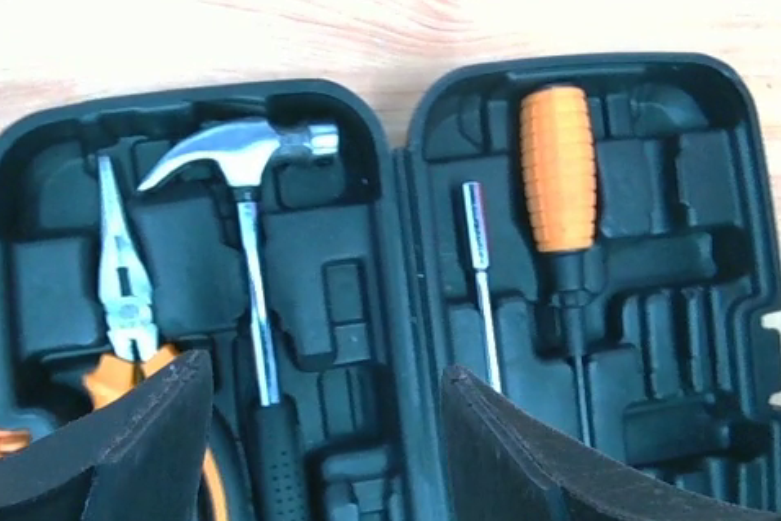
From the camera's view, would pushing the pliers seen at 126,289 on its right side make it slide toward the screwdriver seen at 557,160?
no
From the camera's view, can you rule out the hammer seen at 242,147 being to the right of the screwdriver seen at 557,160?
yes
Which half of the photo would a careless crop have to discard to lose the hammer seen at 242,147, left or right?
left
